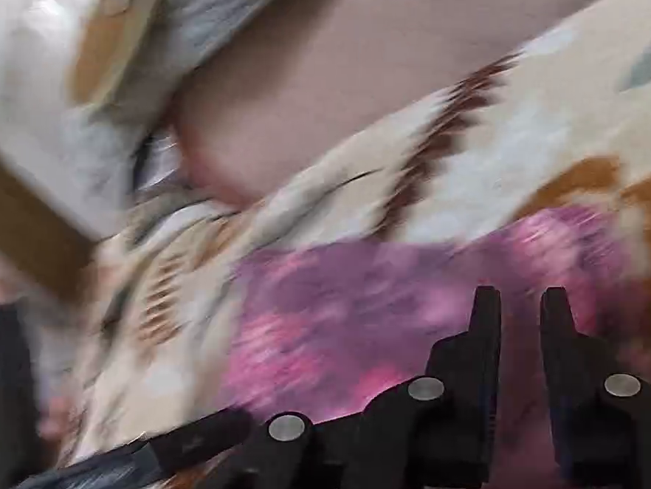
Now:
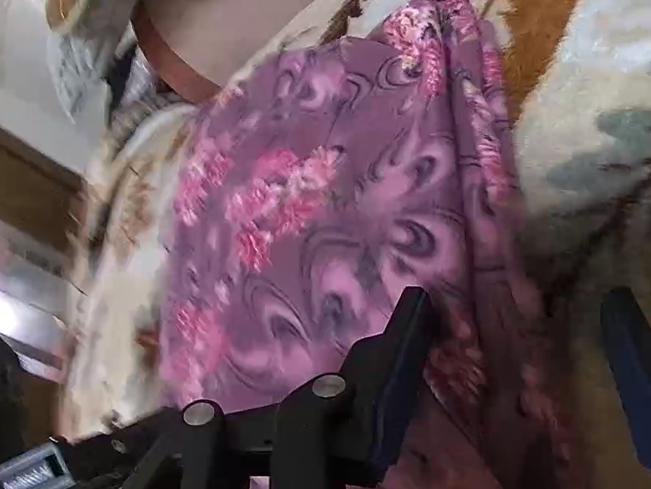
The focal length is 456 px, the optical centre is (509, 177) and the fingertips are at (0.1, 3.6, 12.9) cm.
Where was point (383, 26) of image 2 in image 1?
[506, 232]
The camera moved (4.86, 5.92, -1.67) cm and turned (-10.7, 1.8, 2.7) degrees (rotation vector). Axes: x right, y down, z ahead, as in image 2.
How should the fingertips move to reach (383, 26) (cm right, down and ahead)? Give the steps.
In image 1: (506, 232)
Lens distortion: too large to triangulate
Depth ≈ 18.7 cm
Right of the camera ≈ -5.5 cm
Down from the camera ≈ -6.7 cm
Offset = (right, down, depth) − fingertips = (-5.5, -6.7, 18.7) − (0.1, 3.6, 12.9) = (-5.6, -10.3, 5.8) cm
If I closed now, would that point be between the fingertips? no
